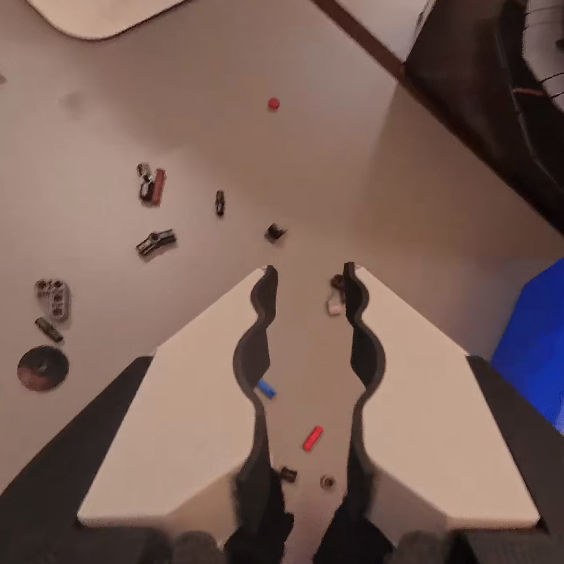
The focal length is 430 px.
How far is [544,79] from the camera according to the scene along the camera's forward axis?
274 mm

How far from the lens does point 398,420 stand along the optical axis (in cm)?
7.5

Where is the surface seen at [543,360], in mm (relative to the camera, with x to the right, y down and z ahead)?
(133, 40, 206)

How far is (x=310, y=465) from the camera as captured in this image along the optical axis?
240 mm

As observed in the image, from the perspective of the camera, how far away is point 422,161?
33.0 cm

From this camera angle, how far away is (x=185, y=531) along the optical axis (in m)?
0.062

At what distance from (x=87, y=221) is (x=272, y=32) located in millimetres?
208

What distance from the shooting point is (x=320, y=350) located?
26.5cm

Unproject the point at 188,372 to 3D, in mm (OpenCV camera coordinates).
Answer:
(-18, 19, 89)

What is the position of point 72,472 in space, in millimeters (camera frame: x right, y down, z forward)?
(-33, 31, 69)

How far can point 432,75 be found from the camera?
13.29 inches

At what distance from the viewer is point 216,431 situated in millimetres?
75

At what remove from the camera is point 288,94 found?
0.333m
